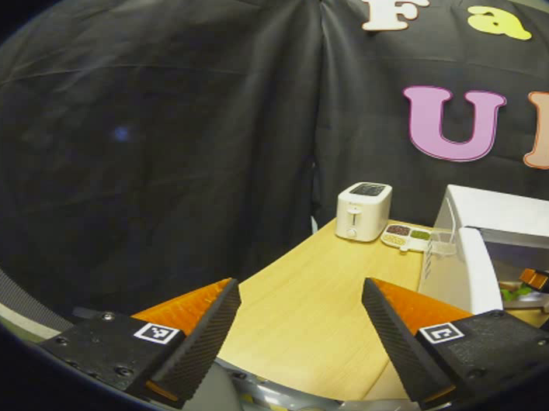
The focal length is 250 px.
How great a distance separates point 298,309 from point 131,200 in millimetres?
493

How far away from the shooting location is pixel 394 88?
0.667 m

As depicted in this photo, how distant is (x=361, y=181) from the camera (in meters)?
0.834

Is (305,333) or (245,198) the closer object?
(305,333)

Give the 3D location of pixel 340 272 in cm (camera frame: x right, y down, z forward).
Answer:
(15.7, 18.9, 57.0)

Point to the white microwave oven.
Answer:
(519, 226)

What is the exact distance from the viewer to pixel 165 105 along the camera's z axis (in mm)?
545

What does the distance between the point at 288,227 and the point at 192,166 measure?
47.8cm

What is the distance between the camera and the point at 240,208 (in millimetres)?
794

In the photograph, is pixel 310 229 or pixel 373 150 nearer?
pixel 373 150

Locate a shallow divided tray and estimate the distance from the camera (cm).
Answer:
(407, 238), 66.4 cm

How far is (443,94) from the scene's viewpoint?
57.3 centimetres

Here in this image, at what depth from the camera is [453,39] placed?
0.468 metres

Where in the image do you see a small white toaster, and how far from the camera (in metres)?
(363, 212), 0.633 metres

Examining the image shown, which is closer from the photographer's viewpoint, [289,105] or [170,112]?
[170,112]

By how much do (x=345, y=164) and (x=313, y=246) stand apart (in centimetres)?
37.0

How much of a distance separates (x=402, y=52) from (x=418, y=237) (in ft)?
2.323

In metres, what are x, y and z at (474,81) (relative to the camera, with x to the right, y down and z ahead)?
(0.619, -0.433, 0.489)

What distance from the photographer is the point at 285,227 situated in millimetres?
958

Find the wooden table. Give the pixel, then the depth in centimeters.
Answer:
(308,295), 50.0 centimeters

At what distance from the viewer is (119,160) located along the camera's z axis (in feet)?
1.695
